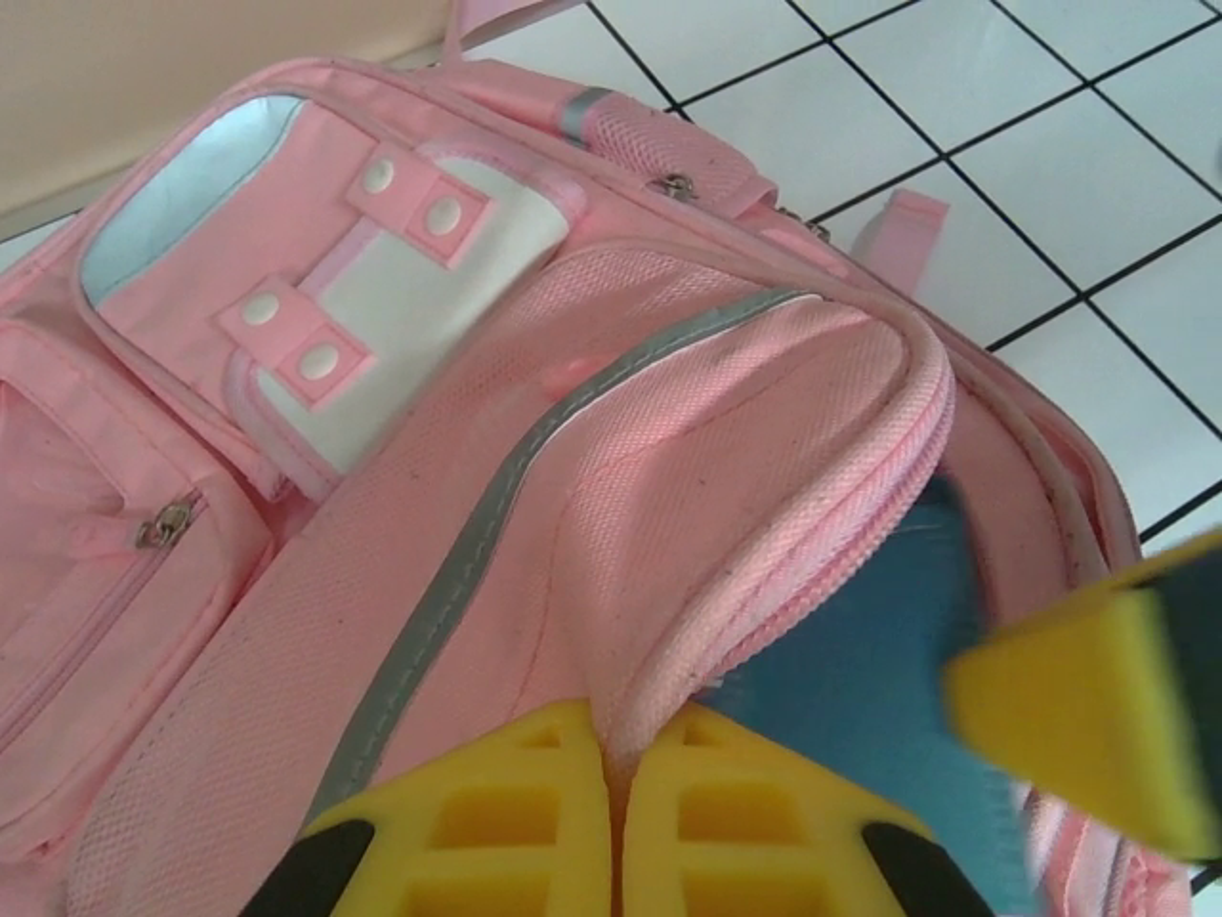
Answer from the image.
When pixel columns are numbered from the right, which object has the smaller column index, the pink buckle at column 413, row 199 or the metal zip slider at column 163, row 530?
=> the pink buckle
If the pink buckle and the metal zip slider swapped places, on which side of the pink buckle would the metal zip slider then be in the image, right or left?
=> right
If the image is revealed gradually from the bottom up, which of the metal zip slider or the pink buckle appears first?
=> the metal zip slider
